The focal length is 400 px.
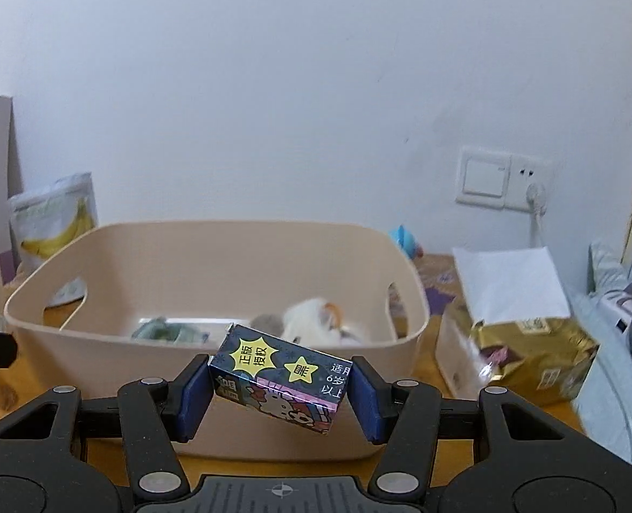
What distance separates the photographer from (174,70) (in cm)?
54.3

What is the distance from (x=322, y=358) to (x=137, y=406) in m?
0.06

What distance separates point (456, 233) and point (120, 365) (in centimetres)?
55.5

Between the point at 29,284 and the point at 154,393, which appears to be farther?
the point at 29,284

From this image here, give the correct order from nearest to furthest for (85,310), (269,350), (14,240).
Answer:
(269,350) → (85,310) → (14,240)

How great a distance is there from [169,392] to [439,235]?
594 millimetres

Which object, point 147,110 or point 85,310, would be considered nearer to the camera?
point 85,310

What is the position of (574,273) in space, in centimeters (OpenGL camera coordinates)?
(49.1, -2.6, -65.1)

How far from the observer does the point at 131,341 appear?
7.84 inches

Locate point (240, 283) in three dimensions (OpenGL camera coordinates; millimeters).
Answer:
(-78, -28, -409)

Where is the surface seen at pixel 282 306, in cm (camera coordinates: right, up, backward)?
(-3.5, -5.2, -41.8)

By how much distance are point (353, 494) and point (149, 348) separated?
0.17 metres

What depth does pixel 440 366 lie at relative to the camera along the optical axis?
0.37 meters

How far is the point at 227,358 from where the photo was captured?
0.12 meters

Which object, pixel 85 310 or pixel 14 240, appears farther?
pixel 14 240

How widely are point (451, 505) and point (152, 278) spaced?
15.86 inches

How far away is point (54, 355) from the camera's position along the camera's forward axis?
0.21 meters

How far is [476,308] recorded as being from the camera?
13.09 inches

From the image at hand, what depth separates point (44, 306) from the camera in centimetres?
27.3

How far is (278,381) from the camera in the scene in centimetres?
11.7

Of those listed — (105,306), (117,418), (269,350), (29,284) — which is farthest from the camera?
(105,306)

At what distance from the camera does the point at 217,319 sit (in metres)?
0.42

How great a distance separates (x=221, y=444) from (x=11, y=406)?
0.714 feet
